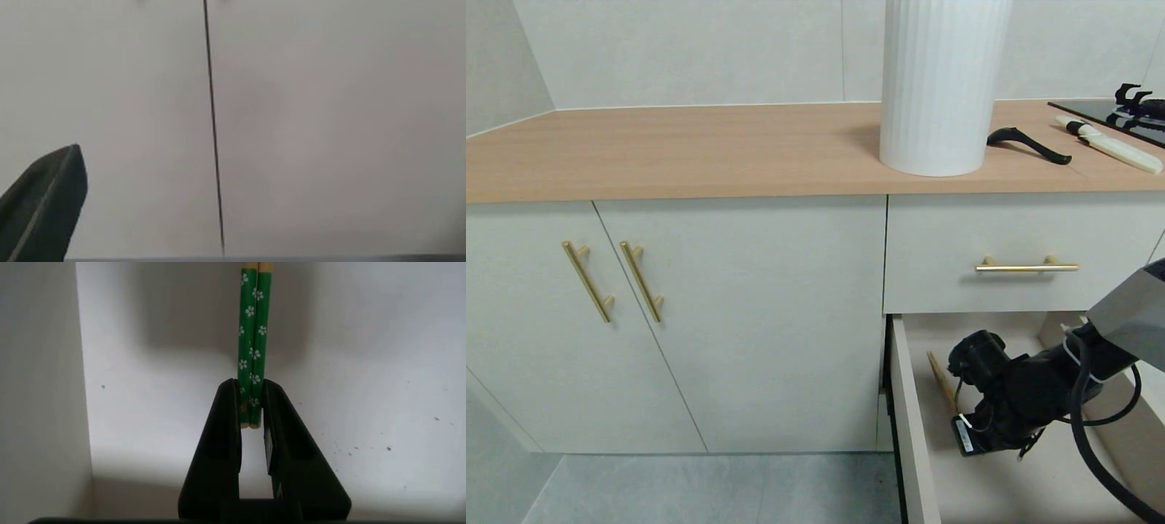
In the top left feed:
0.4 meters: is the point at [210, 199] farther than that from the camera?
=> Yes.
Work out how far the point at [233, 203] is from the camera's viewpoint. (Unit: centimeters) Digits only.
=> 71.1
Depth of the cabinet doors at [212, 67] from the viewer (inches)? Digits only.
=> 22.6
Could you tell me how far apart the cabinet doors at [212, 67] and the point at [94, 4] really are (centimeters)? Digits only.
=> 13.5
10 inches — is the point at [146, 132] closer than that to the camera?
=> No.
